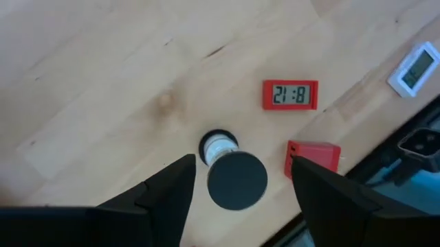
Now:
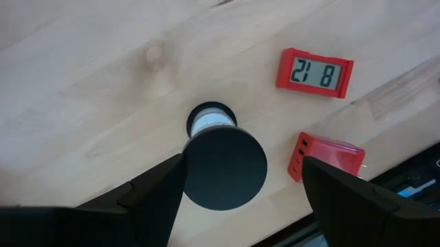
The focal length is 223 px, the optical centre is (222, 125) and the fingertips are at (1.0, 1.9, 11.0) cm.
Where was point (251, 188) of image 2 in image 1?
[257, 193]
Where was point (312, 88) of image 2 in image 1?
[291, 105]
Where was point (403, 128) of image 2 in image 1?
[368, 122]
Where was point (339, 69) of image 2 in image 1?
[309, 88]
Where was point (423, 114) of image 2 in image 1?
[380, 109]
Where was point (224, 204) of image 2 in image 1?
[238, 204]
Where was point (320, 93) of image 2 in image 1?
[298, 108]
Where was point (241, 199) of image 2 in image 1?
[250, 200]
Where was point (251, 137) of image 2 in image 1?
[253, 156]
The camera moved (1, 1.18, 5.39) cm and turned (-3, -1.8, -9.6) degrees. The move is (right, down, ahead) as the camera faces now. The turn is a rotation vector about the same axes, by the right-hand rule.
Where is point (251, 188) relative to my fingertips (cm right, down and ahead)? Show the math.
Match in image 1: (257, 193)
Lens distortion: small
Corrected for the turn = (257, 193) rotated by (3, 1.8, 9.6) degrees = (253, 186)
Shift in x = 253 − 251 = 2 px, too small to triangulate
Depth by eye ≈ 11.5 cm
Right of the camera = (x − centre x) × depth ÷ focal length = (251 − 222) × 11.5 ÷ 223 = 1.5 cm
Down from the camera = (y − centre y) × depth ÷ focal length = (188 − 125) × 11.5 ÷ 223 = 3.2 cm
From the fingertips = (right, down, depth) − fingertips = (1.5, 3.2, 11.5) − (1.0, 1.9, 11.0) = (0.5, 1.3, 0.5) cm
Would the fingertips close on that exact spot? maybe
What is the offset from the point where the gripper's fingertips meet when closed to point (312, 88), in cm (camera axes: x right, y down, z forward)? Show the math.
Match in image 1: (291, 105)
Lens distortion: small
Corrected for the turn = (291, 105) rotated by (3, 1.8, 9.6) degrees = (302, 106)
Shift in y = 106 − 88 = 18 px
Pixels from centre = 106 − 125 = -19 px
Depth = (focal length × move down − pixels from centre × move ahead) ÷ shift = (223 × 1.18 − (-19) × 5.39) ÷ 18 = (263.14 − (-102.41)) ÷ 18 = 365.55 ÷ 18 = 20.3 cm
Right of the camera = (x − centre x) × depth ÷ focal length = (312 − 222) × 20.3 ÷ 223 = 8.2 cm
Down from the camera = (y − centre y) × depth ÷ focal length = (88 − 125) × 20.3 ÷ 223 = -3.4 cm
From the fingertips = (right, down, depth) − fingertips = (8.2, -3.4, 20.3) − (1.0, 1.9, 11.0) = (7.2, -5.3, 9.3) cm
Would the fingertips close on that exact spot? no
